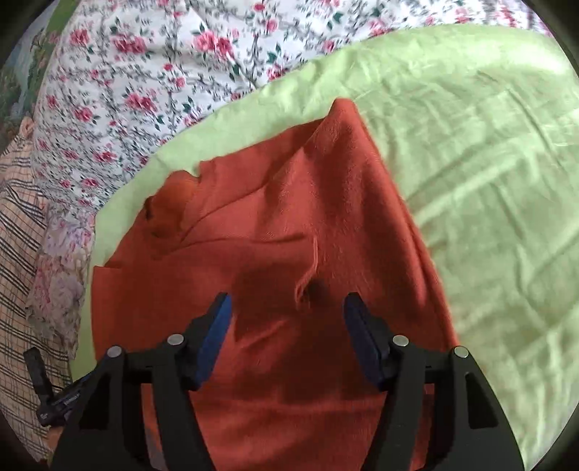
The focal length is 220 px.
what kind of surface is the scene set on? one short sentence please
it's a soft surface covered with a pale green sheet, maybe a bed.

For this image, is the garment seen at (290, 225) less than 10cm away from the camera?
No.

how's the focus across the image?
sharper on the left, blurry towards the right

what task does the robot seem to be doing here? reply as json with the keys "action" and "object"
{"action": "folding or arranging", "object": "reddish-brown cloth"}

